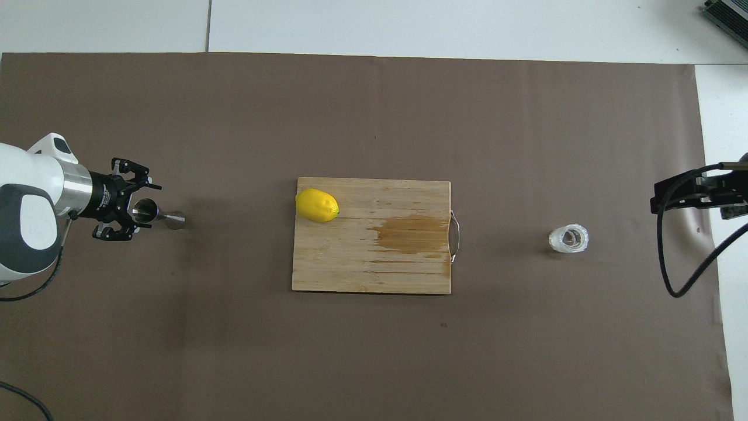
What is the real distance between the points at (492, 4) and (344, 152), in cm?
51.3
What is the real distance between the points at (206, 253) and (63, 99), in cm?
49.8
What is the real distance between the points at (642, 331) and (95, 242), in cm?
118.4
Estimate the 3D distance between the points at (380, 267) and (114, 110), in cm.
69.6
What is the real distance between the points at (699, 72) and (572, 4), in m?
0.332
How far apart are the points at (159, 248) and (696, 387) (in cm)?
117.3
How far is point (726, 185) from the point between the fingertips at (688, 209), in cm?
11.1
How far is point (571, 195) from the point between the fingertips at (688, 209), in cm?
36.1
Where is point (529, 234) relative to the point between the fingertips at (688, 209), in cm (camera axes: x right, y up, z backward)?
-7.4, -5.5, -35.4
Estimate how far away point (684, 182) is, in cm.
44.7
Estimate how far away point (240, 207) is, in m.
0.882
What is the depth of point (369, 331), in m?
0.848
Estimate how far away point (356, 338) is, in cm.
84.6
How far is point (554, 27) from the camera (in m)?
0.952
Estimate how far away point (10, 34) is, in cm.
93.7
